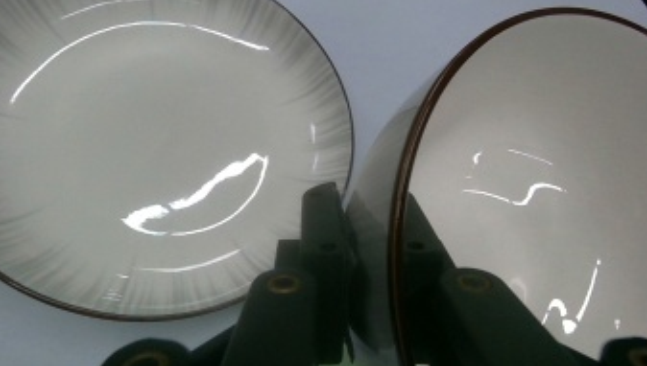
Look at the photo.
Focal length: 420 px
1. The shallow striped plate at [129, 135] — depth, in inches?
8.0 in
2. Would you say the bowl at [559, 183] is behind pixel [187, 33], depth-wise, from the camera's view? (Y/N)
N
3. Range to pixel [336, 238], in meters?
0.079 m
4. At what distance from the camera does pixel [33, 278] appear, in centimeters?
15.0 cm
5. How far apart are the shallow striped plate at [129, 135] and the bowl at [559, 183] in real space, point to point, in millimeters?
184 mm
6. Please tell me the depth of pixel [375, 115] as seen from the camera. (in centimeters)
25.8 cm
